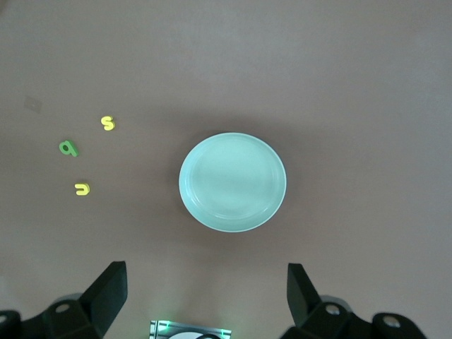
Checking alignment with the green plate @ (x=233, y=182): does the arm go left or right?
Pretty sure it's right.
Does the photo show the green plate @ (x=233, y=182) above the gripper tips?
Yes.
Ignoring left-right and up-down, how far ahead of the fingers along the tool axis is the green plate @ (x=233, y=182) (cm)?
36.5 centimeters.
